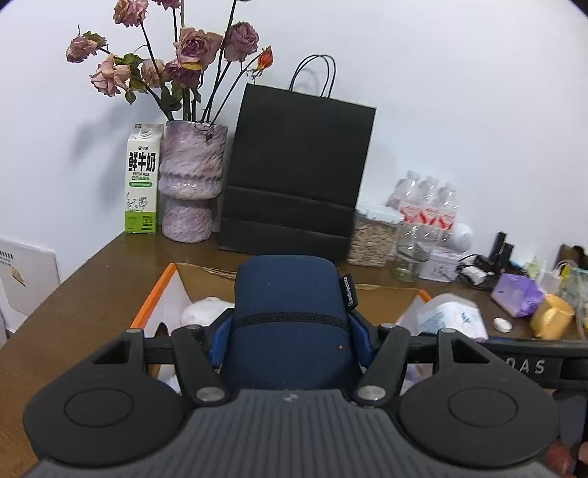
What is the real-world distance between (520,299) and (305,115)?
60.6cm

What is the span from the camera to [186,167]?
1.529 ft

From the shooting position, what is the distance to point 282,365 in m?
0.10

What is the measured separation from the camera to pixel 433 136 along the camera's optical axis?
0.59 metres

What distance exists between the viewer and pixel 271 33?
483mm

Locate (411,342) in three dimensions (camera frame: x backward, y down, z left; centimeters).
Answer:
(-9.5, 3.7, -4.6)

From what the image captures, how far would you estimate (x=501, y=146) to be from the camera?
60.4 cm

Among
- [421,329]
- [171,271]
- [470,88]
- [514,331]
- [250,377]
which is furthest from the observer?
[470,88]

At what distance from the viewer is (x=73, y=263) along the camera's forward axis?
2.125ft

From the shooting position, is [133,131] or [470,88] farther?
[470,88]

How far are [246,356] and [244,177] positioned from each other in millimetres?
434

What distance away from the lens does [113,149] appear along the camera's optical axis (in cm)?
54.9

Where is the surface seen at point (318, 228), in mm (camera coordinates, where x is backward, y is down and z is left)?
(-539, -35, -52)

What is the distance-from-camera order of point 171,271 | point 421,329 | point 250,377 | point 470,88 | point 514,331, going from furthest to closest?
point 470,88
point 514,331
point 171,271
point 421,329
point 250,377

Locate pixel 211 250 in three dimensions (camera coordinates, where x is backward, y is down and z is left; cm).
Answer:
(-52.8, 0.9, 15.9)

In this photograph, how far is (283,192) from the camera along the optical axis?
1.689ft

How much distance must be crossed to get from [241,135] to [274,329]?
1.437ft

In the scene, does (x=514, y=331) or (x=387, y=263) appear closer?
(x=514, y=331)

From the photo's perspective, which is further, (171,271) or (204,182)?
(204,182)

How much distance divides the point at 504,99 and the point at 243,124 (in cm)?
75.9

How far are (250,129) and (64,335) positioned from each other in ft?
1.46

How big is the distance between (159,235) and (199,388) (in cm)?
55.7

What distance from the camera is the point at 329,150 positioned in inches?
19.32
